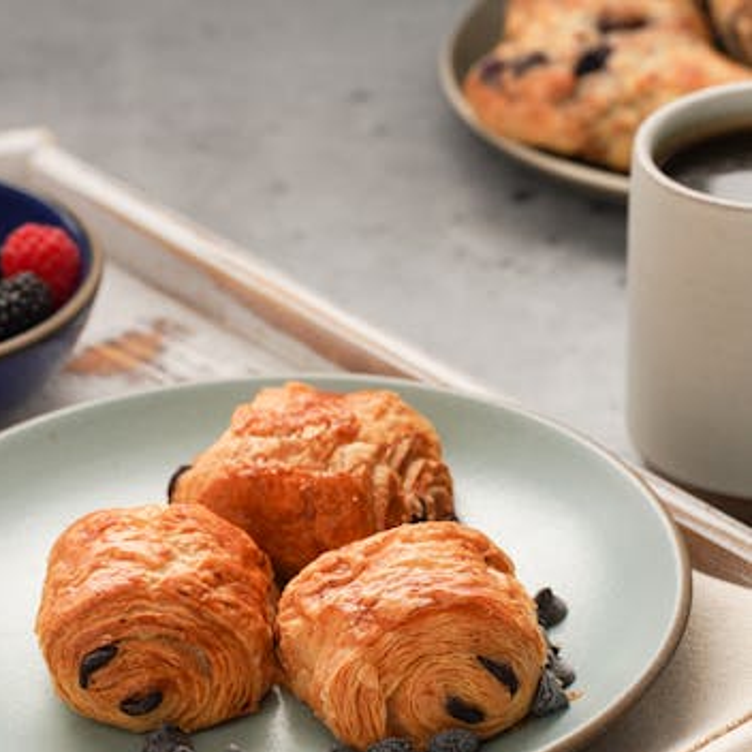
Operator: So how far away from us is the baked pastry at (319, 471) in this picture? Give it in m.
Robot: 0.683 metres
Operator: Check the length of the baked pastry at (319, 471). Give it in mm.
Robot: 66 millimetres
